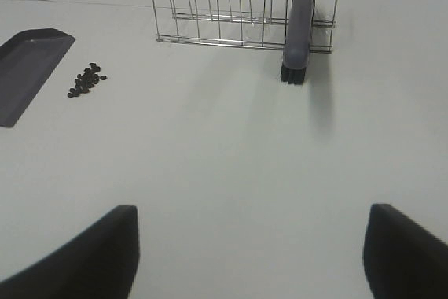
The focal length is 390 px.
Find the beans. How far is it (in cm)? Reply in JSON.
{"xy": [87, 79], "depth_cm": 59.3}
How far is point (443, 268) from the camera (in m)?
0.08
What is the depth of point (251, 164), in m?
0.47
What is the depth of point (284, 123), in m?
0.52
